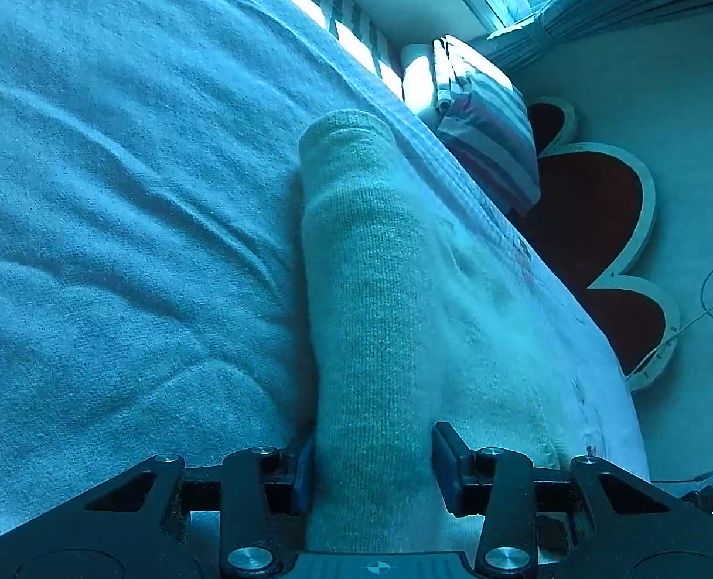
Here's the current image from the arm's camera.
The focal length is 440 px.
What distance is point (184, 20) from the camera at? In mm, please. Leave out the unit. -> 176
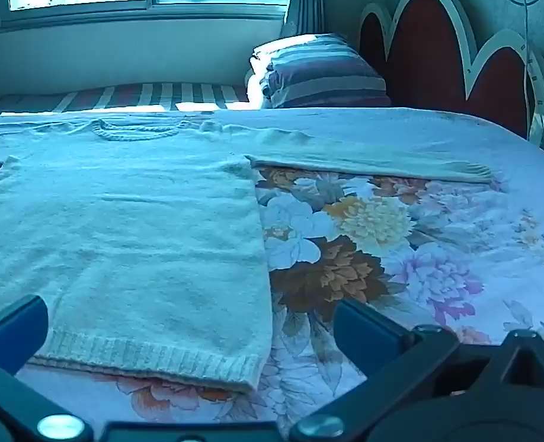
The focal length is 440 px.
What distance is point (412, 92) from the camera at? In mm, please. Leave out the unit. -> 1751
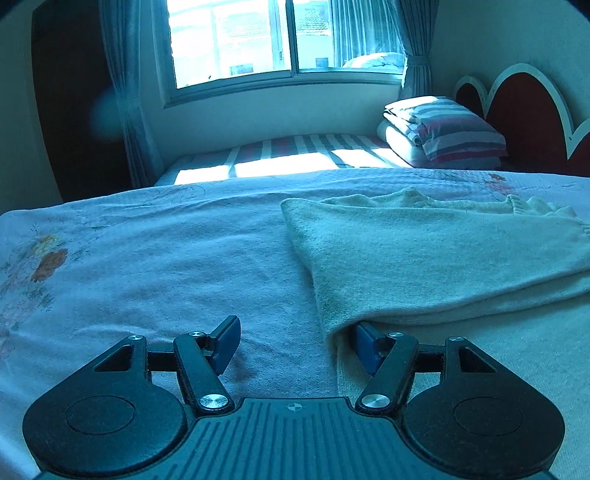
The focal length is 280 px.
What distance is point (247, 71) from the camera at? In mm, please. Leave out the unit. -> 1531
